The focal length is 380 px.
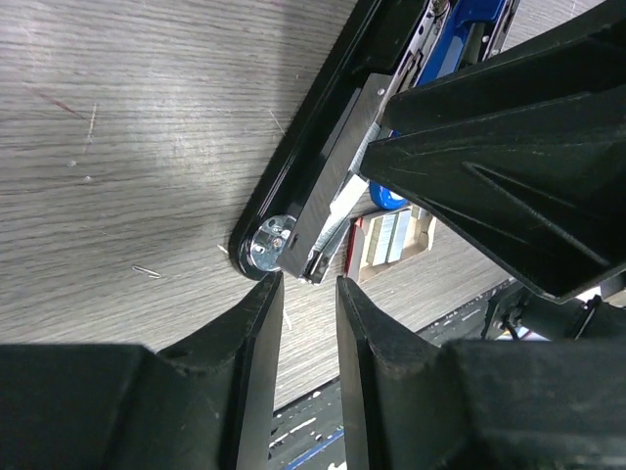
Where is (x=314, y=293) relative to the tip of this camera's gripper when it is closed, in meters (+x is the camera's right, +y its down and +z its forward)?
(0.003, 0.016, 0.076)

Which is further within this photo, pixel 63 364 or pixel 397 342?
pixel 397 342

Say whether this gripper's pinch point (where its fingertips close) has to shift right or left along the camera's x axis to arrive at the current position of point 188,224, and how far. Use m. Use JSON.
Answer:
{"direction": "left", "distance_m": 0.049}

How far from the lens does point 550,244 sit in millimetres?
125

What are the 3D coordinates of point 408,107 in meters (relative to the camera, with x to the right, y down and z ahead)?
(0.036, -0.049, 0.144)

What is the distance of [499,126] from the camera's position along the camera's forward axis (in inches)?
4.25

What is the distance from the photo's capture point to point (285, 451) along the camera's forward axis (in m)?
0.270

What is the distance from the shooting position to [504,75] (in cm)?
12.2

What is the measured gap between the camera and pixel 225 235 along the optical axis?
0.556 feet

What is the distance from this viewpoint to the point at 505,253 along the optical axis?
0.133 meters

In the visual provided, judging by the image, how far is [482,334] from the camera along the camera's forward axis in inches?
17.87

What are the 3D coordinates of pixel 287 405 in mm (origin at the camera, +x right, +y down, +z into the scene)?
(-17, 112, 252)

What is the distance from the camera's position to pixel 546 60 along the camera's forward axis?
11.4 centimetres

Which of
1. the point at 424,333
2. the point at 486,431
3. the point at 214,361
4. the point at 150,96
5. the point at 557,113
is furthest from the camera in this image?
the point at 424,333

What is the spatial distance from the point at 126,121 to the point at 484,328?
44.2 centimetres

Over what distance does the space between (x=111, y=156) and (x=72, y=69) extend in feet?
0.091

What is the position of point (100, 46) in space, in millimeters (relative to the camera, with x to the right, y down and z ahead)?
(-64, -57, 114)

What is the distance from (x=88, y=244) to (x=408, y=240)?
193mm

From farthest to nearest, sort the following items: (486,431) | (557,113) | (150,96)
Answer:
(150,96)
(557,113)
(486,431)

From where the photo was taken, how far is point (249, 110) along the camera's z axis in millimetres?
155

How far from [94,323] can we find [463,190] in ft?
0.474

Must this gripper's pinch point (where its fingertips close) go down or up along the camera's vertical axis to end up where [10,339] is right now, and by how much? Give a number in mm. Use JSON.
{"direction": "down", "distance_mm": 18}

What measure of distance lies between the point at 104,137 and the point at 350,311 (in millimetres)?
97

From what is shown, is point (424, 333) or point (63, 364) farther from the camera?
point (424, 333)

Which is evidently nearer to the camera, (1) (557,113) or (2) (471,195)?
(1) (557,113)

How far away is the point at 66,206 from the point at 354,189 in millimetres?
106

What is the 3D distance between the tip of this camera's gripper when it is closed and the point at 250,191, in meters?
0.049
